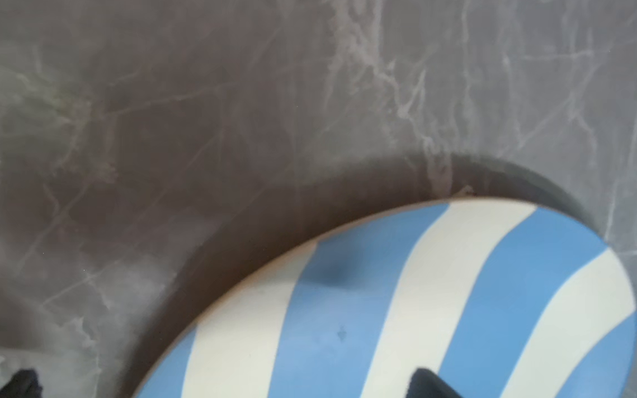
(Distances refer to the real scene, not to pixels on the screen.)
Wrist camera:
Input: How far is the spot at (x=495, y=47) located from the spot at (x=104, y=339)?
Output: 13.1 cm
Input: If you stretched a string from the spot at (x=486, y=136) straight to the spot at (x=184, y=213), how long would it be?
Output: 8.9 cm
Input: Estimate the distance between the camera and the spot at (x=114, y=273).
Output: 9.2 cm
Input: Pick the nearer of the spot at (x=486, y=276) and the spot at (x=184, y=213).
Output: the spot at (x=184, y=213)
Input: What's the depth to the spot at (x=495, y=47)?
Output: 11.1 cm
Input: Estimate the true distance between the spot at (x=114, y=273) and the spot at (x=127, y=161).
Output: 3.0 cm
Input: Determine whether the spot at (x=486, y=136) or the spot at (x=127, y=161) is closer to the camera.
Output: the spot at (x=127, y=161)
